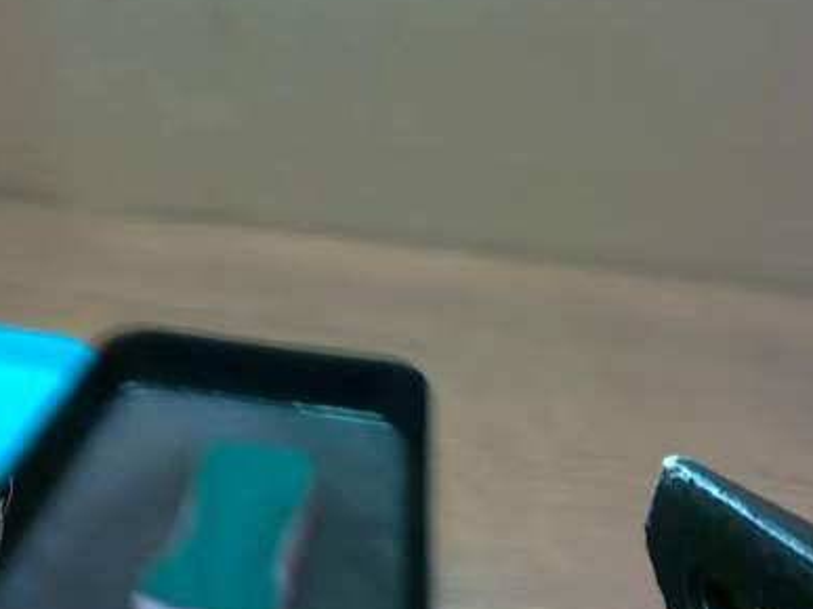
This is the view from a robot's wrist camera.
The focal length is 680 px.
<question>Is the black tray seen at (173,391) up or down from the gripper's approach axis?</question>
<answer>Go down.</answer>
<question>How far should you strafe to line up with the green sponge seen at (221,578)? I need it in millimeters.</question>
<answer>Around 38 millimeters left.</answer>
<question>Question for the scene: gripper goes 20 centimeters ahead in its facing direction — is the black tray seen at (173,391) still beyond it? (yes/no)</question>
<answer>yes</answer>
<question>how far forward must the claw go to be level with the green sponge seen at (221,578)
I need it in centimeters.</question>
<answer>That'd be 11 centimeters.</answer>
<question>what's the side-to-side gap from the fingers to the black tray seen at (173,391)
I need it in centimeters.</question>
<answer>Around 9 centimeters left.</answer>
